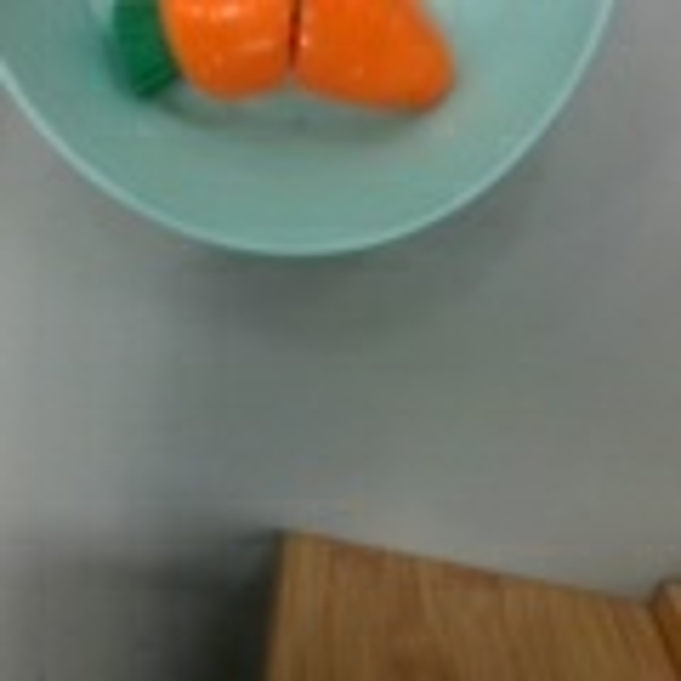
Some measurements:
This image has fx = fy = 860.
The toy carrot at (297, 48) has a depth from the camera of 0.196m.
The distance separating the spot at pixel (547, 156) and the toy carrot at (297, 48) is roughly 0.077m.
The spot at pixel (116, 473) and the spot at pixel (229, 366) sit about 0.056m from each other.
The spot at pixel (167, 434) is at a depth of 0.277m.
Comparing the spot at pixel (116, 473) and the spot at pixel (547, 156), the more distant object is the spot at pixel (116, 473).
